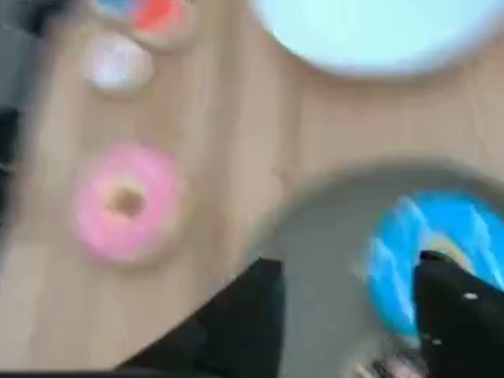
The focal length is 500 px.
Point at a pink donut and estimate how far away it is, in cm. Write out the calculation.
Position in the image: (132, 189)
Endpoints: (96, 253), (162, 154)
Size in the image = √((162 - 96)² + (253 - 154)²) = 119 px
Physical size ≈ 7.6 cm
Distance from the camera = focal length · physical size / size in the image = 500 · 7.6 / 119 = 31.9 cm
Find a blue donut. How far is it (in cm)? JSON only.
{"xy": [443, 222], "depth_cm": 25.9}
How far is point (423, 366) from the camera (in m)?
0.235
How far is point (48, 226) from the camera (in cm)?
36.3
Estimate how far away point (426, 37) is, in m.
0.333
